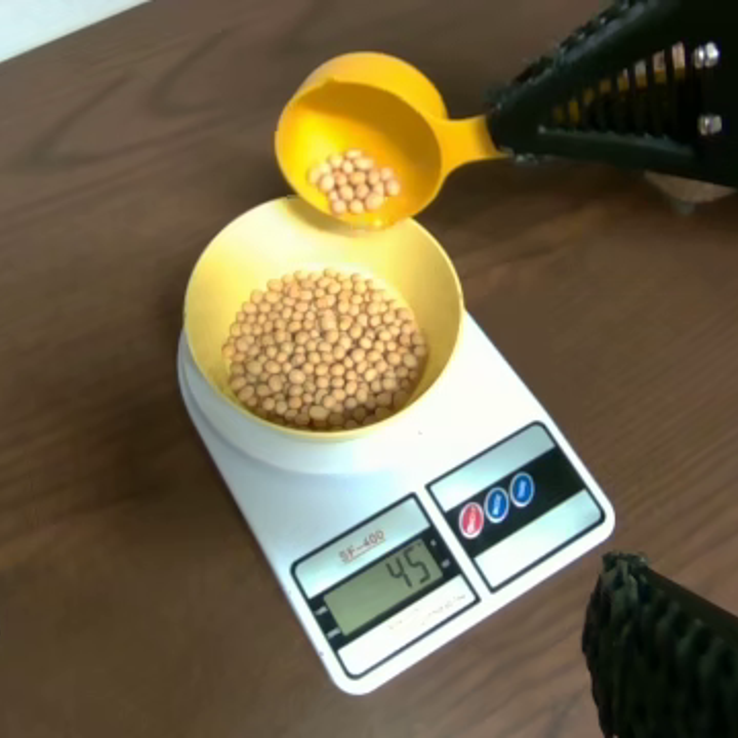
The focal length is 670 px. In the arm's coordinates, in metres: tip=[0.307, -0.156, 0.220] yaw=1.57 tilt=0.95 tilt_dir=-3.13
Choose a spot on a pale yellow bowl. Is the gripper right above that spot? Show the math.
Pale yellow bowl: at (283, 238)
Spot straight below the gripper: (299, 689)
Offset right in the picture ≈ -0.006 m
Offset up in the picture ≈ 0.193 m
Picture right, in the arm's axes = (cos(yaw), sin(yaw)) = (cos(1.57), sin(1.57)) = (0.001, 1.000)
Picture up, in the arm's axes = (-sin(yaw), cos(yaw)) = (-1.000, 0.001)
Move = offset right × picture right + offset up × picture up = -0.006 × (0.001, 1.000) + 0.193 × (-1.000, 0.001) = (-0.193, -0.006) m
Goal = tip + move = (0.307, -0.156) + (-0.193, -0.006) = (0.114, -0.162) m
Distance to move = √((-0.193)² + (-0.006)²) = 0.193 m
Lined up (within 0.02 m)? 0.193 ≥ 0.02, so no
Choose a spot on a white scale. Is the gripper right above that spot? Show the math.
White scale: at (417, 521)
Spot straight below the gripper: (299, 689)
Offset right in the picture ≈ 0.055 m
Offset up in the picture ≈ 0.069 m
Picture right, in the arm's axes = (cos(yaw), sin(yaw)) = (cos(1.57), sin(1.57)) = (0.001, 1.000)
Picture up, in the arm's axes = (-sin(yaw), cos(yaw)) = (-1.000, 0.001)
Move = offset right × picture right + offset up × picture up = 0.055 × (0.001, 1.000) + 0.069 × (-1.000, 0.001) = (-0.069, 0.055) m
Goal = tip + move = (0.307, -0.156) + (-0.069, 0.055) = (0.238, -0.101) m
Distance to move = √((-0.069)² + 0.055²) = 0.088 m
Lined up (within 0.02 m)? 0.088 ≥ 0.02, so no
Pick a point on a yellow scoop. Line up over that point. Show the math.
Yellow scoop: at (365, 105)
Spot straight below the gripper: (299, 689)
Offset right in the picture ≈ 0.026 m
Offset up in the picture ≈ 0.180 m
Picture right, in the arm's axes = (cos(yaw), sin(yaw)) = (cos(1.57), sin(1.57)) = (0.001, 1.000)
Picture up, in the arm's axes = (-sin(yaw), cos(yaw)) = (-1.000, 0.001)
Move = offset right × picture right + offset up × picture up = 0.026 × (0.001, 1.000) + 0.180 × (-1.000, 0.001) = (-0.180, 0.026) m
Goal = tip + move = (0.307, -0.156) + (-0.180, 0.026) = (0.127, -0.130) m
Distance to move = √((-0.180)² + 0.026²) = 0.182 m
Lined up before the move (within 0.02 m)? 0.182 ≥ 0.02, so no
